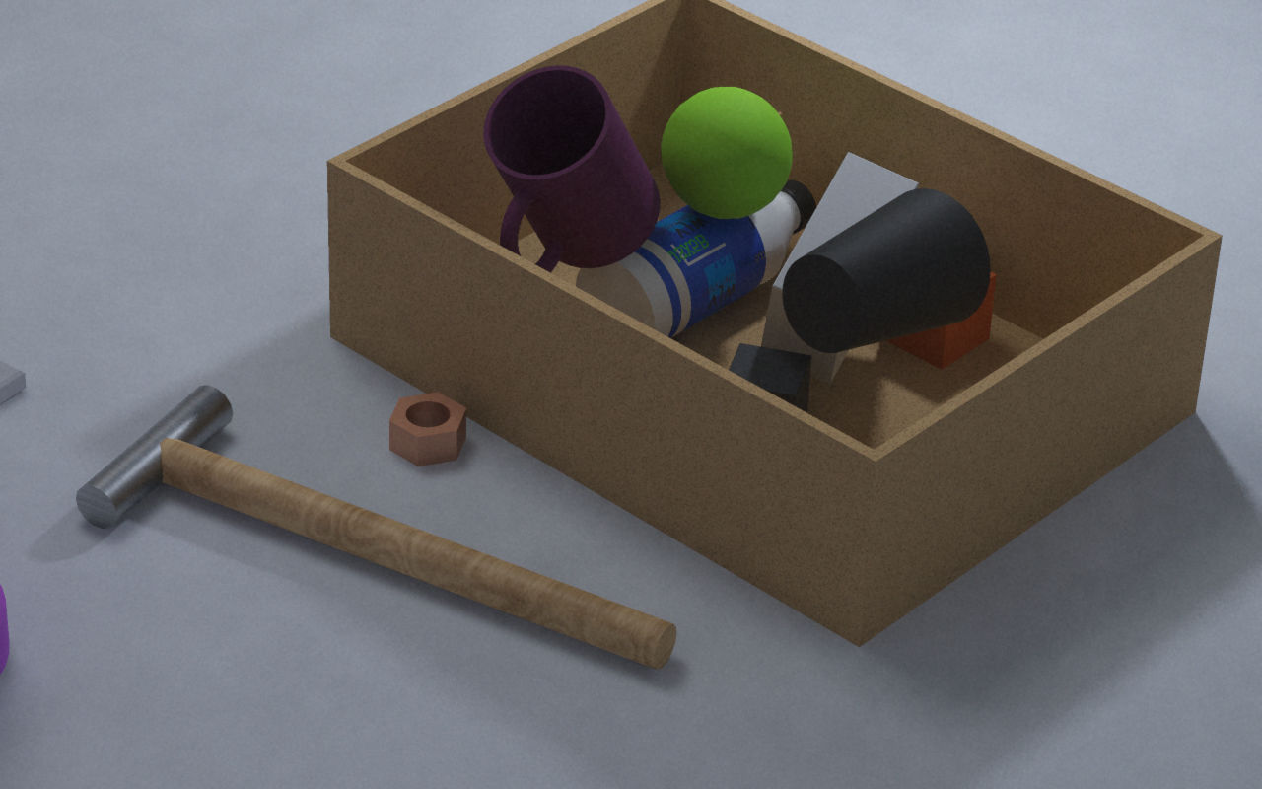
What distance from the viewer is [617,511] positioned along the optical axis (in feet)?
6.43

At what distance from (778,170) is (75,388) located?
1.370ft

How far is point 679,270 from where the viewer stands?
6.742ft

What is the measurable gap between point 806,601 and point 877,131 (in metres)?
0.36

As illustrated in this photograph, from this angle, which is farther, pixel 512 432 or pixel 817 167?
pixel 817 167

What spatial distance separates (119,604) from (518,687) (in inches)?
8.59

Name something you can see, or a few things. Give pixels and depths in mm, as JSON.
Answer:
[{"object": "hammer", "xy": [357, 532], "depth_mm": 1903}, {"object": "mug", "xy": [583, 195], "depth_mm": 1983}]

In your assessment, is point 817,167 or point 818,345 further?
point 817,167

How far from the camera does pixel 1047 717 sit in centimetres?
183.0

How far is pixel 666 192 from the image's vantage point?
2223 mm

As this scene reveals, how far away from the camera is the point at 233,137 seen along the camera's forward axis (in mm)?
2266

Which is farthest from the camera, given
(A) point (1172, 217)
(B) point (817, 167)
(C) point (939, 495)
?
(B) point (817, 167)

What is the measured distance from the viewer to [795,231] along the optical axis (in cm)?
215.2

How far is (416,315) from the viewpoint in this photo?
2.02m

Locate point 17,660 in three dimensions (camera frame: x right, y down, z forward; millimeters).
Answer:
(-314, 136, 1840)

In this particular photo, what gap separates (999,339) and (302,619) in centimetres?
47.3

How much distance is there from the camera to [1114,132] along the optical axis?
2.31 metres

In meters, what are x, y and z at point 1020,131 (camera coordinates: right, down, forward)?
(0.250, -0.168, 2.303)
